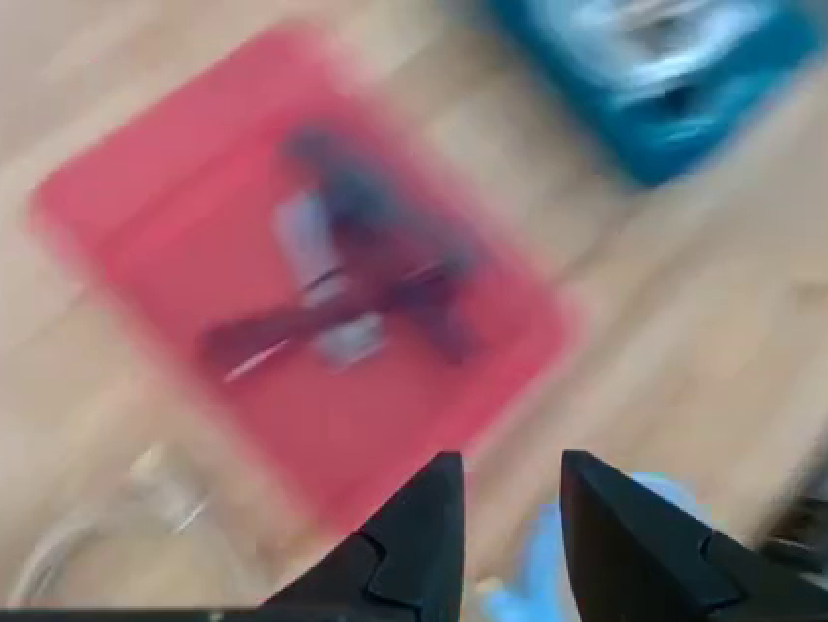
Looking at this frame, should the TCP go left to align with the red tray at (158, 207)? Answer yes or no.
yes

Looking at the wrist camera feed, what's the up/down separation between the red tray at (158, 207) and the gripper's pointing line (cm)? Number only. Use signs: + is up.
1.1

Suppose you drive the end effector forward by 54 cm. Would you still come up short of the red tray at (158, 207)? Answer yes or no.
no

